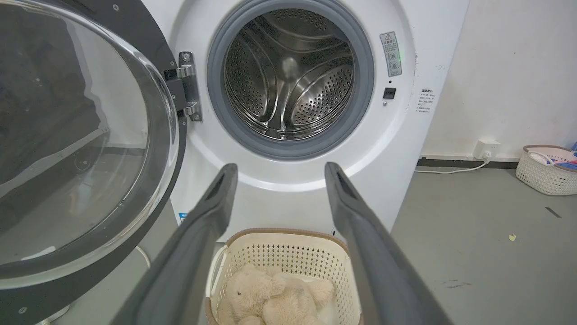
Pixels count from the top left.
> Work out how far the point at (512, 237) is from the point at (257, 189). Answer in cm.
approx. 90.2 cm
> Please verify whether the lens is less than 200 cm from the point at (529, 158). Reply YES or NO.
YES
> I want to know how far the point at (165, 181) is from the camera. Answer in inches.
approx. 12.9 in
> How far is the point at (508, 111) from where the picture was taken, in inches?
approx. 38.3 in
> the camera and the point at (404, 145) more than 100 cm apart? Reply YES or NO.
NO
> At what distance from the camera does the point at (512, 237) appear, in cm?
approx. 72.3 cm
